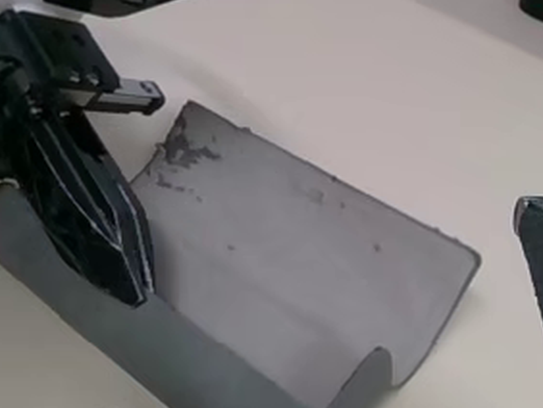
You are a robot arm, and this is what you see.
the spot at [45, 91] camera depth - 239 millimetres
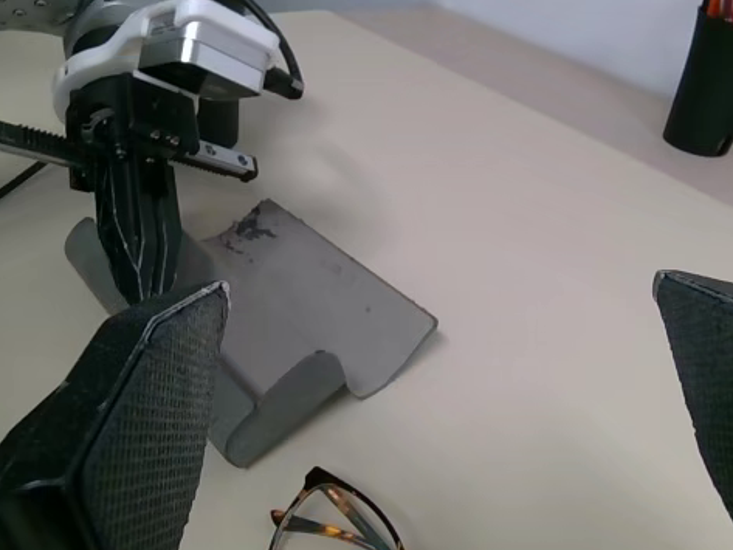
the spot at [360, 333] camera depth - 297 millimetres
